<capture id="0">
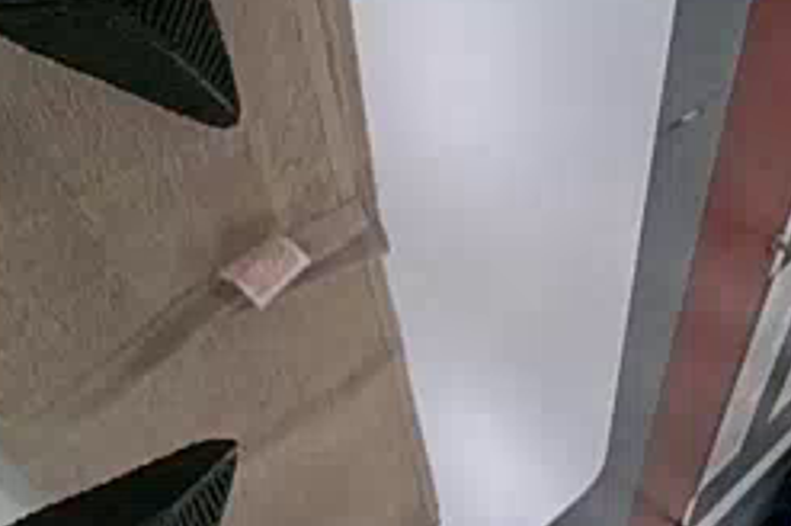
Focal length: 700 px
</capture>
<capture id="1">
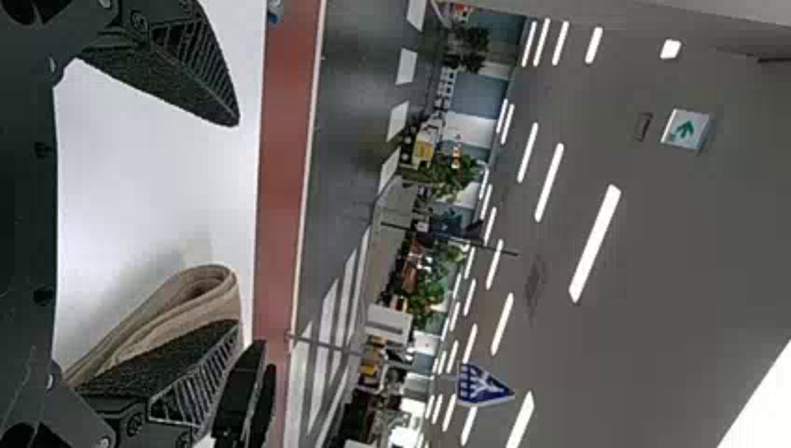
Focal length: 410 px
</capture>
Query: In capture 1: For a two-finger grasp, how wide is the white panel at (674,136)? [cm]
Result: 24.6 centimetres
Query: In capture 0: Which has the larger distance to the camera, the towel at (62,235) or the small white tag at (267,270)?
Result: the small white tag
